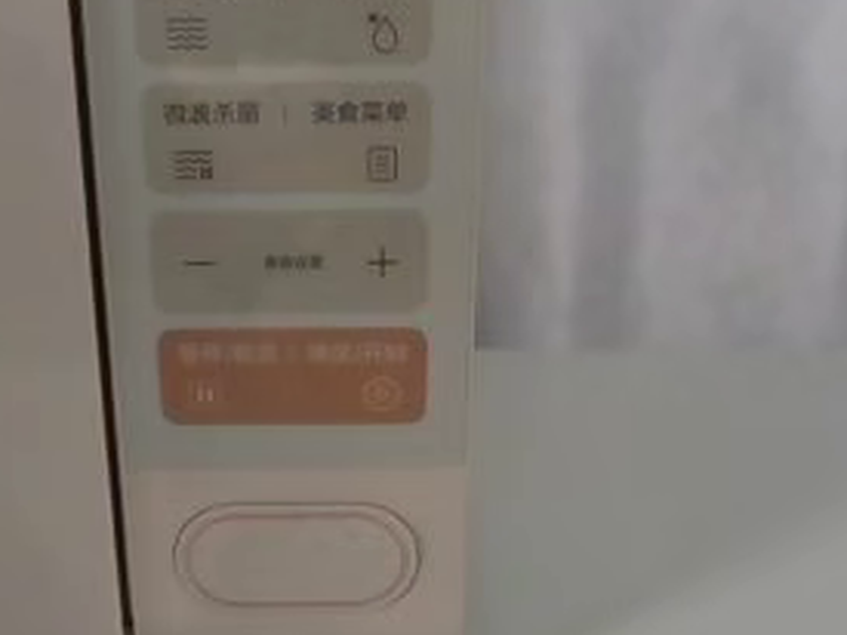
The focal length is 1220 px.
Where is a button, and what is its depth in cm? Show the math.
Position in the image: (300, 559)
Edge pixels: (174, 556), (420, 556)
Size in pixels = 420 - 174 = 246 px
True size: about 5.8 cm
Distance = focal length * true size / size in pixels = 1220 * 5.8 / 246 = 28.8 cm
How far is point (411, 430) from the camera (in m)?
0.27
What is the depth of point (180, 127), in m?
0.25
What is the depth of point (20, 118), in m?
0.25
